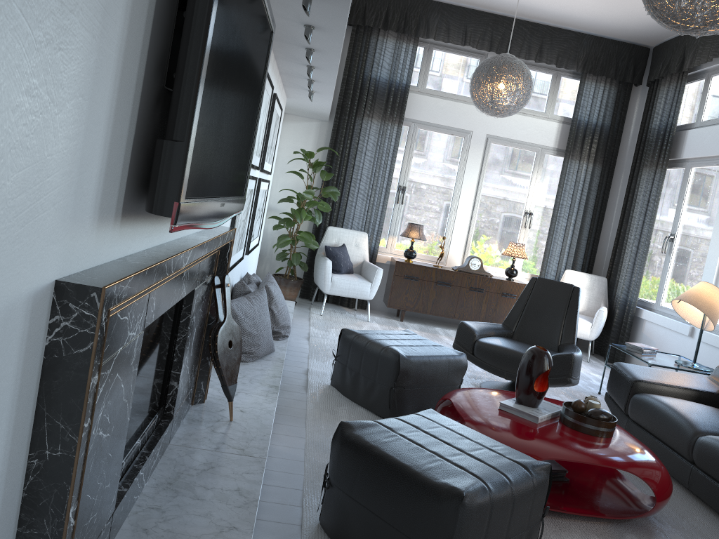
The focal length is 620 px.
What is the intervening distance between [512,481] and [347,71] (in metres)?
5.16

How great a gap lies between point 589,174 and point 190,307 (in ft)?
18.1

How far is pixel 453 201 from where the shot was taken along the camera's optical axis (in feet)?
22.0

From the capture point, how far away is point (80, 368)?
3.34 ft

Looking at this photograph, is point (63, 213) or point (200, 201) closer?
point (63, 213)

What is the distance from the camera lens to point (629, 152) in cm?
681

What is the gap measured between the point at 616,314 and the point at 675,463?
3236 millimetres

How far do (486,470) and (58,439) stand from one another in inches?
53.3

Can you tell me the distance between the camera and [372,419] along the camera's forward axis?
3324mm

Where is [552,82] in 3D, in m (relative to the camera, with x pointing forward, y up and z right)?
(6.68, 1.74, 2.07)

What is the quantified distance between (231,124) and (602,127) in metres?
5.79

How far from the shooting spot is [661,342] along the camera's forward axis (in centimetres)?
567

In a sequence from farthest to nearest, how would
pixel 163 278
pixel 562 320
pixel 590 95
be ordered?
pixel 590 95, pixel 562 320, pixel 163 278

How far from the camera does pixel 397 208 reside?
6.68 metres

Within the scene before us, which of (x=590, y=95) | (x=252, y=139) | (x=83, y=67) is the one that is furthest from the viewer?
(x=590, y=95)

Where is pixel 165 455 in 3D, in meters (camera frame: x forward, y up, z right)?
(2.14, -0.72, -0.67)

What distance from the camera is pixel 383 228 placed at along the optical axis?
6716 millimetres

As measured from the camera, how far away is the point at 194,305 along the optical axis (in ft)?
7.28

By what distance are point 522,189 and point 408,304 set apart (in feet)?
6.03

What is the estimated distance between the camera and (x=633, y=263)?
20.2 ft

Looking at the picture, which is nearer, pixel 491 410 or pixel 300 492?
pixel 300 492

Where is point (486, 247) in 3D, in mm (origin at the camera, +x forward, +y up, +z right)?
(6813, -31, 1388)

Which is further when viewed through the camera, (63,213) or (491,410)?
(491,410)
